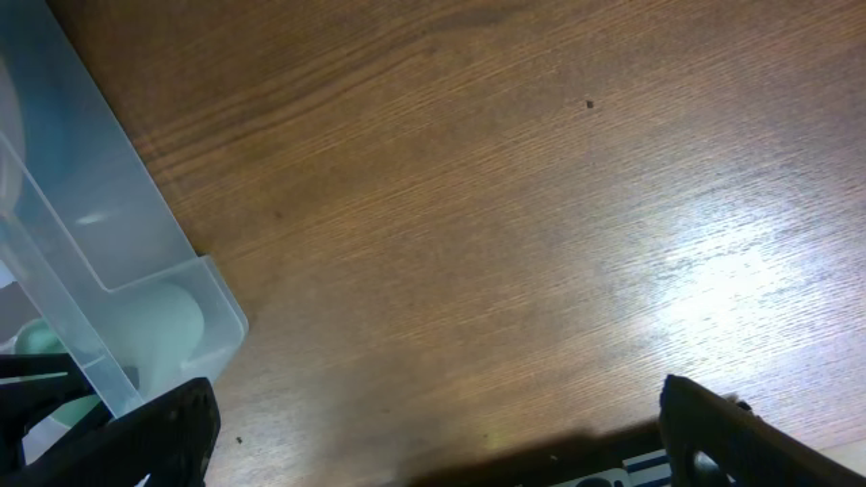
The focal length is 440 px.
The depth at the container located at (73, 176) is 31.6 cm.
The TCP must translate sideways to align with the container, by 26.0 cm left.
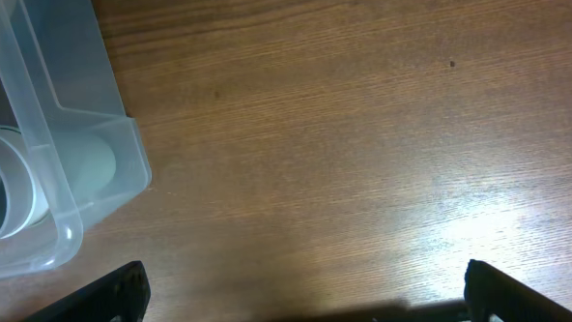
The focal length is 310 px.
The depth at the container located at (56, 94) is 30.5 cm.
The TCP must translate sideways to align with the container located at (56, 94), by 24.0 cm left.
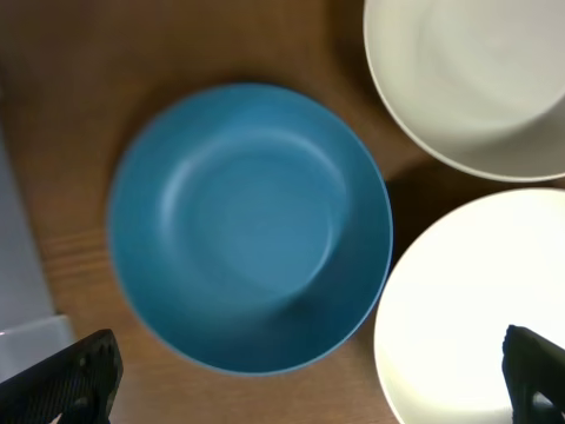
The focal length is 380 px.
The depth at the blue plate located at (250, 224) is 31.2 cm.
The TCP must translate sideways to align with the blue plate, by 4.4 cm left.
